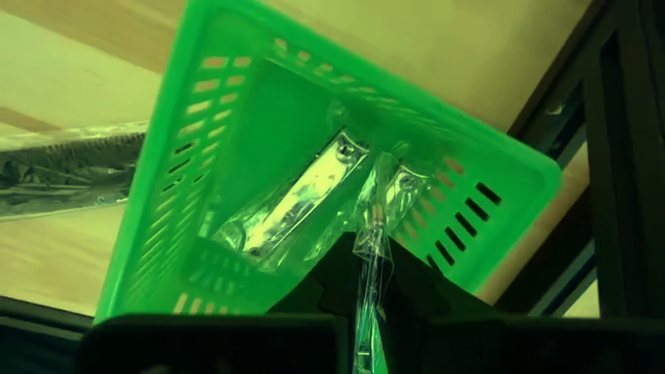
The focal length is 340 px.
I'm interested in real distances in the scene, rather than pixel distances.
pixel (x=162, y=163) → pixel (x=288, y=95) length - 63 mm.
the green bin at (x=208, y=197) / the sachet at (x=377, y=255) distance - 96 mm.
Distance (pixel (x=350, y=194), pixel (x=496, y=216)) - 65 mm.
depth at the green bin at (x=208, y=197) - 154 mm.
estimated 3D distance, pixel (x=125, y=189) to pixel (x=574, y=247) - 213 mm.
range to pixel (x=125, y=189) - 151 mm.
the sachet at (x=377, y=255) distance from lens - 89 mm.
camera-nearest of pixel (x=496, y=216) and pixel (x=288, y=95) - Pixel (x=496, y=216).
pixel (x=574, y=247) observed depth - 163 mm.
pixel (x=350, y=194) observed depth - 158 mm.
